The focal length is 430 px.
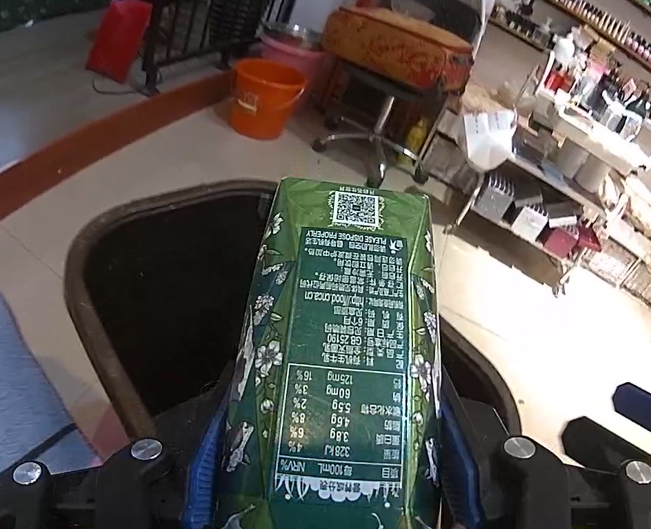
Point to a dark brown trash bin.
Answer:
[105, 322]

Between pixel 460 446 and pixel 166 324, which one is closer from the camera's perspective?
pixel 460 446

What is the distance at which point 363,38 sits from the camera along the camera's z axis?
132.5cm

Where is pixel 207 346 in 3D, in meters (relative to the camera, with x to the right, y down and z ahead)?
(-0.117, 0.081, 0.405)

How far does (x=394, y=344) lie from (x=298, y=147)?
5.313 feet

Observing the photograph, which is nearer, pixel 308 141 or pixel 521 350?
pixel 521 350

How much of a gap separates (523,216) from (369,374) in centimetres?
145.5

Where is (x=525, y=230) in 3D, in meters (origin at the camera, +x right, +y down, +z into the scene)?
(0.706, -0.122, 1.382)

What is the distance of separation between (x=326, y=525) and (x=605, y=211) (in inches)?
64.17

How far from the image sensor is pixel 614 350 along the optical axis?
1.341 metres

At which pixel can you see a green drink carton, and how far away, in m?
(333, 384), 0.086 m

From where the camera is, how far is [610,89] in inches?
44.58

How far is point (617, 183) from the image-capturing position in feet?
4.474

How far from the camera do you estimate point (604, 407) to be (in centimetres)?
110.0

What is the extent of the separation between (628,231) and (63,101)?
228.8 cm

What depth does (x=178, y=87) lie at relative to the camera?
4.657ft

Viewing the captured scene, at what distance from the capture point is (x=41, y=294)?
82.0cm

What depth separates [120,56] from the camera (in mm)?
1306

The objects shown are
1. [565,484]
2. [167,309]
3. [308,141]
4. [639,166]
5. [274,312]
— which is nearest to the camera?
[565,484]
